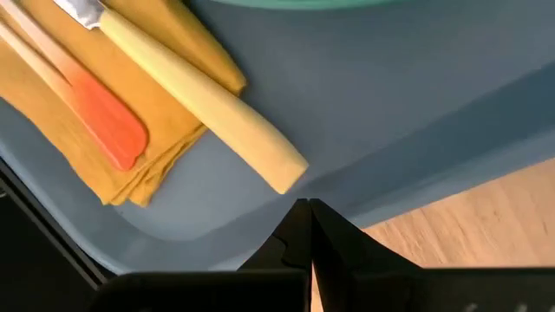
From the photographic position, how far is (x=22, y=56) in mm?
139

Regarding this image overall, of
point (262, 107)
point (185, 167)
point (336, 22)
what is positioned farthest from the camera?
point (185, 167)

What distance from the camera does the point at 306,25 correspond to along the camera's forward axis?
0.11 meters

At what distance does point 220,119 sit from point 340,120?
0.166 ft

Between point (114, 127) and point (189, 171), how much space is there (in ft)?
0.14

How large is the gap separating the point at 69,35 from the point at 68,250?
13.3cm

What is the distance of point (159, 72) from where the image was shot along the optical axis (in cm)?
11.8

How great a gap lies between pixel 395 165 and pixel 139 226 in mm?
155

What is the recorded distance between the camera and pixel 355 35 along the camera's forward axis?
10.6 cm

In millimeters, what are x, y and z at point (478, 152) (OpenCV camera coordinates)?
(66, -2, 92)

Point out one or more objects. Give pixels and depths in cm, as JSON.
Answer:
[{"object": "yellow-handled utensil", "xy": [226, 122], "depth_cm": 11.8}, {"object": "yellow-orange napkin", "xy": [192, 52], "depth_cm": 11.6}]

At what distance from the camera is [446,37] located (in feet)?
0.32

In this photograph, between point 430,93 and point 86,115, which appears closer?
point 430,93

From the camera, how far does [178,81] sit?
11.8 centimetres

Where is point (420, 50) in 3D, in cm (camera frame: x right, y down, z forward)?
(5.1, -4.0, 10.2)

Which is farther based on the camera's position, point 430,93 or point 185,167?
point 185,167

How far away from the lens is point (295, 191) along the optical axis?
0.453 feet

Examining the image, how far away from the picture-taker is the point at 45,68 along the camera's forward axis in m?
0.14
